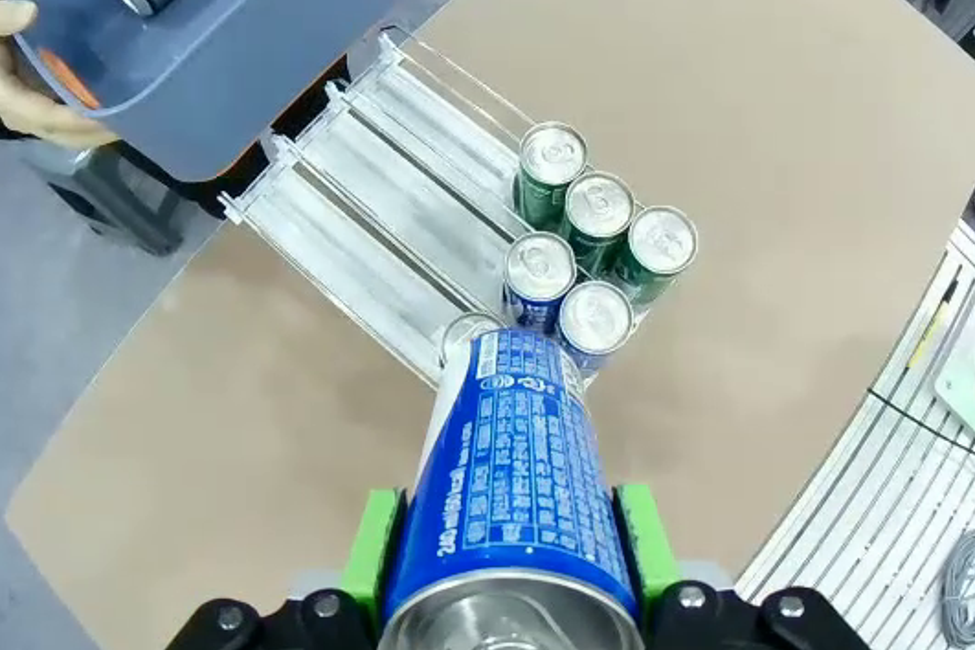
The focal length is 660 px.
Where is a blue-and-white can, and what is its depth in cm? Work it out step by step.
Location: (540, 261)
Opposite edges: (504, 272), (570, 289)
Apparent size = sqrt((570 - 504)**2 + (289 - 272)**2) = 68 px
Physical size ~ 4.7 cm
Depth = focal length * physical size / apparent size = 660 * 4.7 / 68 = 45.6 cm
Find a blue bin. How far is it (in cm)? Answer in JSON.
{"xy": [190, 79], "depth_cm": 26.7}
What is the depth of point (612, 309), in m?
0.454
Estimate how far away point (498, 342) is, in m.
0.195
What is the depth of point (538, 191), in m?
0.494
